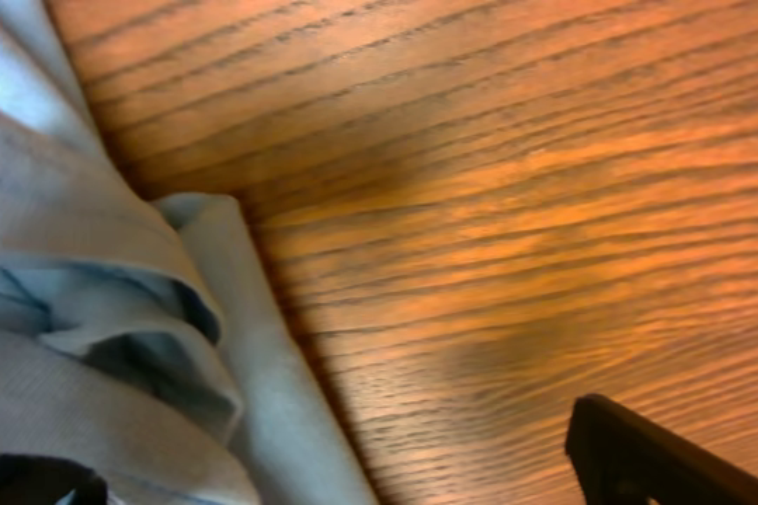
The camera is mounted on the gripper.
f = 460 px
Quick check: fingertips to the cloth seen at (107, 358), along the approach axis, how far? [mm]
26 millimeters
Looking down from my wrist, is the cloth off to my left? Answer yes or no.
yes
